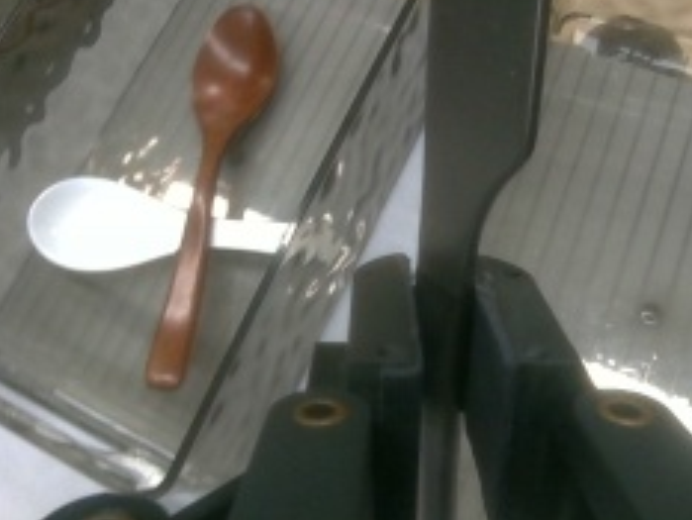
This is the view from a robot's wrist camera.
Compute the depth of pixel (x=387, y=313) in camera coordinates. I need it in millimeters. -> I'd estimate 84 millimeters.
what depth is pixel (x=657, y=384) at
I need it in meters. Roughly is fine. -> It's 0.24 meters away.
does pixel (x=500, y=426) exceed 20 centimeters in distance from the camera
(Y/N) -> N
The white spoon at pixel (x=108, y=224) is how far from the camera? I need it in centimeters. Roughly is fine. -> The white spoon at pixel (x=108, y=224) sits about 29 centimeters away.
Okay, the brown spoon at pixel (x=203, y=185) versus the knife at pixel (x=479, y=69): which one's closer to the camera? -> That would be the knife.
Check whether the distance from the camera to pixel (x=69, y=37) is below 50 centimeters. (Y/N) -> Y
